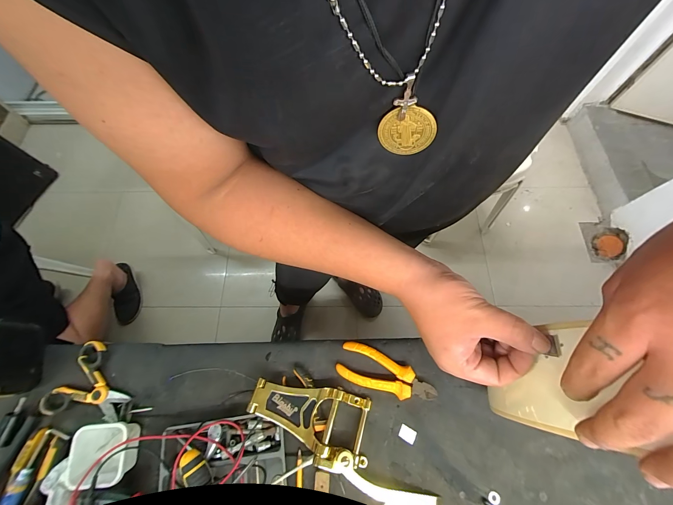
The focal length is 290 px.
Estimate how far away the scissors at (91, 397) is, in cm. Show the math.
Edge pixels: (40, 399), (131, 399)
True size parallel to the image plane ≈ 14.5 cm
Apparent size = 131 - 40 = 91 px
Depth = focal length · true size / apparent size = 290 · 14.5 / 91 = 46.2 cm
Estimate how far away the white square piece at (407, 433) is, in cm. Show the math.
Edge pixels: (399, 429), (415, 439)
True size parallel to the image plane ≈ 2.8 cm
Apparent size = √((415 - 399)² + (439 - 429)²) = 19 px
Depth = focal length · true size / apparent size = 290 · 2.8 / 19 = 42.7 cm
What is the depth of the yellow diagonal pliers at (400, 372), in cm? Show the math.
Edge pixels: (342, 347), (435, 388)
True size parallel to the image plane ≈ 16.1 cm
Apparent size = √((435 - 342)² + (388 - 347)²) = 102 px
Depth = focal length · true size / apparent size = 290 · 16.1 / 102 = 45.8 cm
